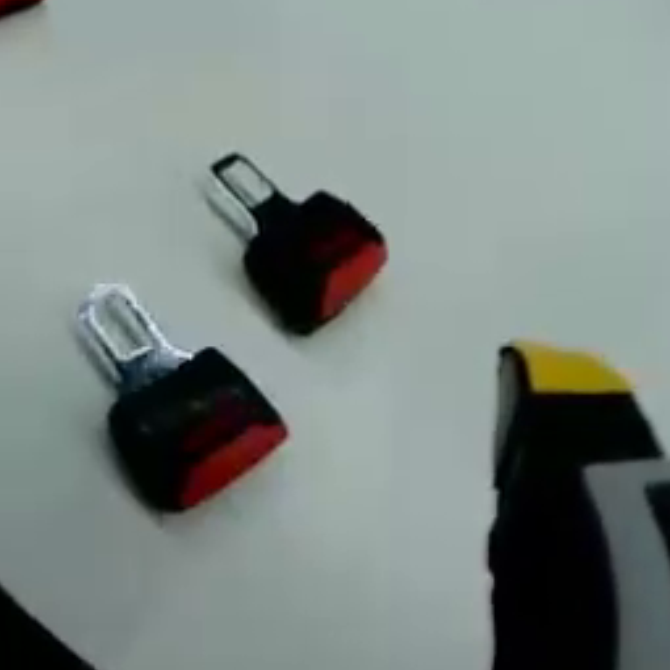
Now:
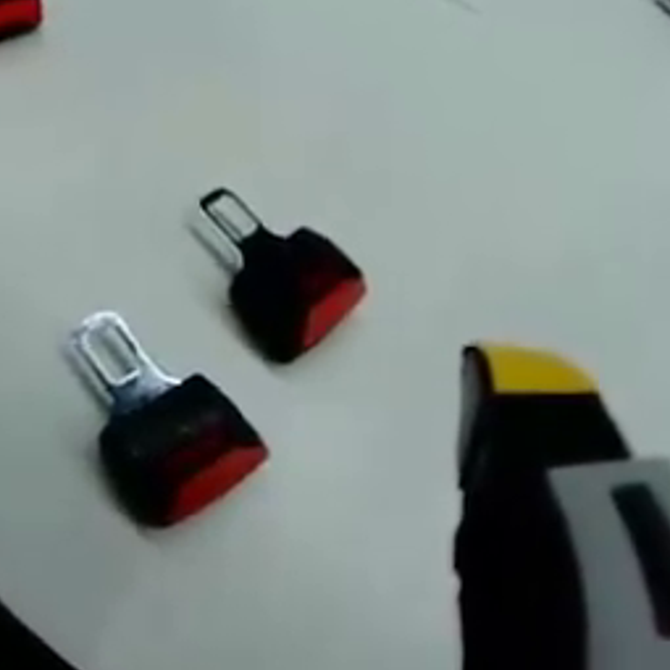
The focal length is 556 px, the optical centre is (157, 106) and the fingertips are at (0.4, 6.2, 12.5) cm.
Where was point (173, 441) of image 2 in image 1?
[186, 418]
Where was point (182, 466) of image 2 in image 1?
[196, 446]
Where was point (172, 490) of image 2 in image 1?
[185, 471]
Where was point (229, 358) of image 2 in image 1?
[245, 330]
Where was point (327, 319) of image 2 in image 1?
[347, 287]
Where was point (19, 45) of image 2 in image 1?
[23, 20]
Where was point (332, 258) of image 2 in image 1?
[352, 223]
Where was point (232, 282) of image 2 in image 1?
[247, 250]
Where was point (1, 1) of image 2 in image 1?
out of view
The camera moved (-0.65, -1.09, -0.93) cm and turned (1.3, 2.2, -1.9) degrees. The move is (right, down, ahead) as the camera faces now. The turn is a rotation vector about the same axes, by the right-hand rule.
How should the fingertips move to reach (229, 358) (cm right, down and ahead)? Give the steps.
Match in image 1: (245, 330)
Lens distortion: significant, but it mostly cancels in the depth
Without the rotation = (245, 330) rotated by (-1.3, -2.2, 1.9) degrees = (216, 346)
Parallax in x = 216 − 229 = -13 px
Pixels from centre = 216 − 157 = 59 px
Depth = (focal length × move right − pixels from centre × move ahead) ÷ parallax = (556 × (-0.65) − 59 × (-0.93)) ÷ (-13) = (-361.4 − (-54.87)) ÷ (-13) = -306.53 ÷ (-13) = 23.6 cm
Right of the camera ≈ 3.3 cm
Down from the camera ≈ 11.6 cm
From the fingertips = (right, down, depth) − fingertips = (3.3, 11.6, 23.6) − (0.4, 6.2, 12.5) = (2.9, 5.4, 11.1) cm
Is that point where the fingertips would close? no
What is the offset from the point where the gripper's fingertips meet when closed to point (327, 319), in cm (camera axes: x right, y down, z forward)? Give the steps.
Match in image 1: (347, 287)
Lens distortion: too large to triangulate
Depth ≈ 22.5 cm
Right of the camera ≈ 7.5 cm
Down from the camera ≈ 9.4 cm
From the fingertips = (right, down, depth) − fingertips = (7.5, 9.4, 22.5) − (0.4, 6.2, 12.5) = (7.1, 3.2, 10.0) cm
Is that point where the fingertips would close? no
